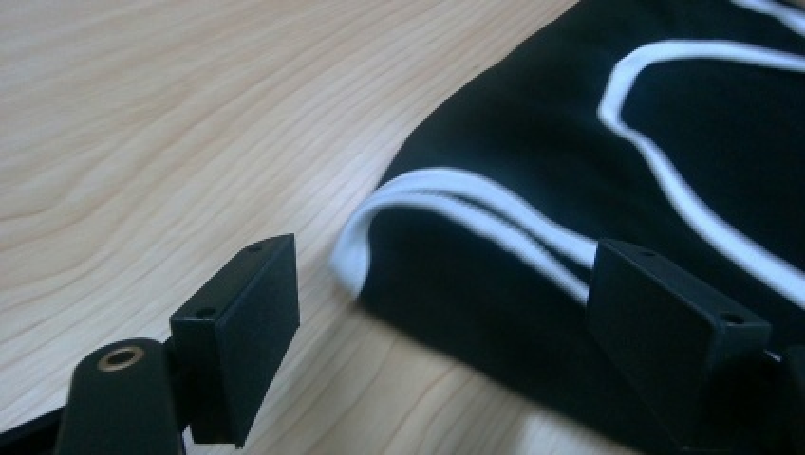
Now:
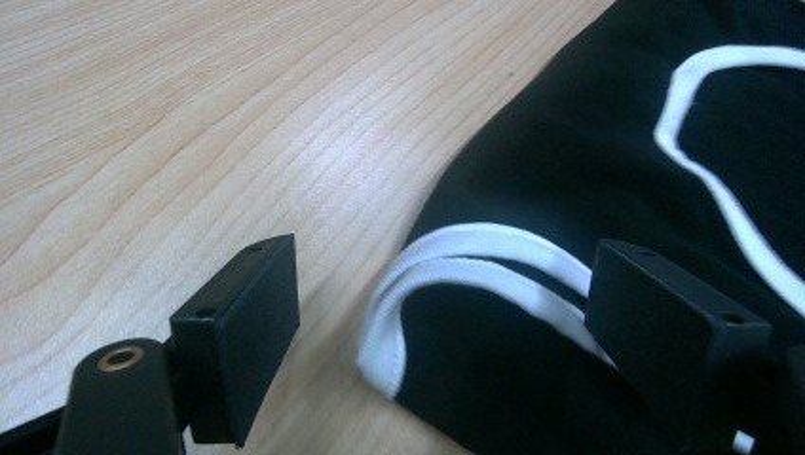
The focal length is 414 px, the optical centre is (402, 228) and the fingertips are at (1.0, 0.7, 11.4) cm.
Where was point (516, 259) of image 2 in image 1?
[475, 196]
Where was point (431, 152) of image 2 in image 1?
[403, 126]
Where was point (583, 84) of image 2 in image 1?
[534, 70]
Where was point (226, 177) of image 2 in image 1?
[231, 144]
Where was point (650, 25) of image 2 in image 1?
[598, 24]
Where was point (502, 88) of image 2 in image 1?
[466, 77]
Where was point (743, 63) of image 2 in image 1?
[682, 56]
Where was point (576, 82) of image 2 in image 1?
[527, 69]
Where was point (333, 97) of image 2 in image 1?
[321, 86]
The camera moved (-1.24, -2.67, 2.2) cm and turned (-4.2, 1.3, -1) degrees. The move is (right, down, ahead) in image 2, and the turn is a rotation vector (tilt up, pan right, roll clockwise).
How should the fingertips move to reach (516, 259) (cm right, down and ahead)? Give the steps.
In image 1: (475, 196)
Lens distortion: small
Without the rotation = (475, 196) rotated by (4.2, -1.3, 1) degrees = (467, 167)
Parallax in y = 167 - 259 = -92 px
Pixels from centre = 167 - 228 = -61 px
Depth = (focal length × move down - pixels from centre × move ahead) / parallax = (414 × (-2.67) - (-61) × 2.2) / (-92) = (-1105.38 - (-134.2)) / (-92) = -971.18 / (-92) = 10.6 cm
Right of the camera = (x - centre x) × depth / focal length = (516 - 402) × 10.6 / 414 = 2.9 cm
Down from the camera = (y - centre y) × depth / focal length = (259 - 228) × 10.6 / 414 = 0.8 cm
From the fingertips = (right, down, depth) - fingertips = (2.9, 0.8, 10.6) - (1.0, 0.7, 11.4) = (1.9, 0.1, -0.8) cm
Would closing now pinch that exact spot? yes
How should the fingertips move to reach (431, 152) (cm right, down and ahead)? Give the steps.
In image 1: (403, 126)
Lens distortion: small
Without the rotation = (403, 126) rotated by (4.2, -1.3, 1) degrees = (396, 93)
Parallax in y = 93 - 152 = -59 px
Pixels from centre = 93 - 228 = -135 px
Depth = (focal length × move down - pixels from centre × move ahead) / parallax = (414 × (-2.67) - (-135) × 2.2) / (-59) = (-1105.38 - (-297)) / (-59) = -808.38 / (-59) = 13.7 cm
Right of the camera = (x - centre x) × depth / focal length = (431 - 402) × 13.7 / 414 = 1.0 cm
Down from the camera = (y - centre y) × depth / focal length = (152 - 228) × 13.7 / 414 = -2.5 cm
From the fingertips = (right, down, depth) - fingertips = (1.0, -2.5, 13.7) - (1.0, 0.7, 11.4) = (0.0, -3.2, 2.3) cm
Would closing now pinch that exact spot? no
